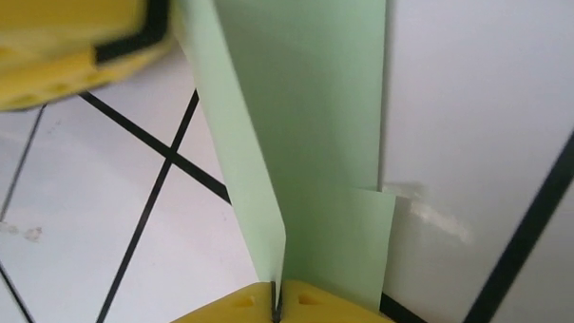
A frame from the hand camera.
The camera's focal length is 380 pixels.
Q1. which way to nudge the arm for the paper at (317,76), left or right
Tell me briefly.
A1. I'm going with right.

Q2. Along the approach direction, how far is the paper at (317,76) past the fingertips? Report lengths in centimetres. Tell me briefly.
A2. 3.1 centimetres more.

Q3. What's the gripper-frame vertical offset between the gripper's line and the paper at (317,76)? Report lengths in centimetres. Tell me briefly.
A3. Shift 4.9 centimetres up to line up.

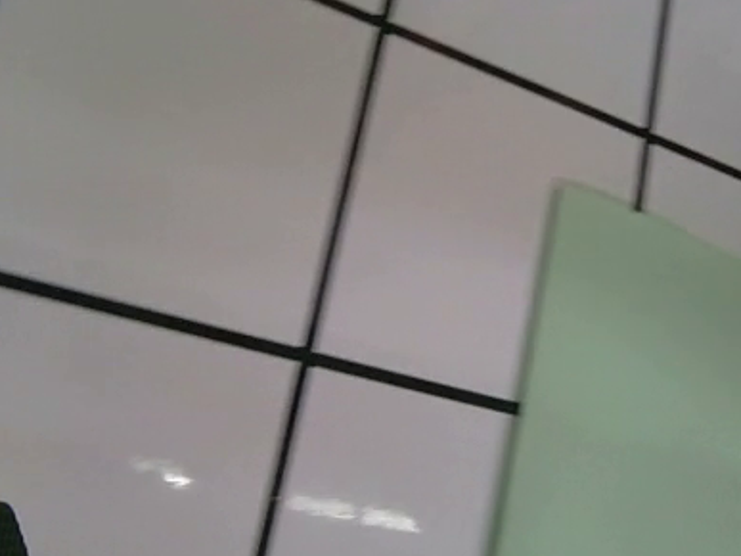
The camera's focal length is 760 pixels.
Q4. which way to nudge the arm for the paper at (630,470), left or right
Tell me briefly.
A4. I'm going with right.

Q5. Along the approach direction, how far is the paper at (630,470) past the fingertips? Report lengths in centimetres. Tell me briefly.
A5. 11.4 centimetres more.

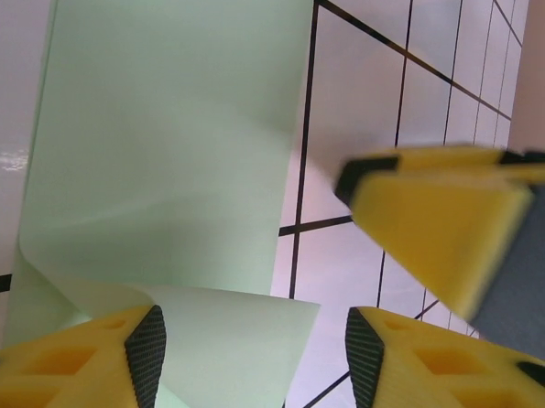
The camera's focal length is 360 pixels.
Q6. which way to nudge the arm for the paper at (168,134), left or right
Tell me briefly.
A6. I'm going with left.

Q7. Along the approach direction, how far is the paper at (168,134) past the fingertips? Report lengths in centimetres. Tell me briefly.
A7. 3.7 centimetres more.

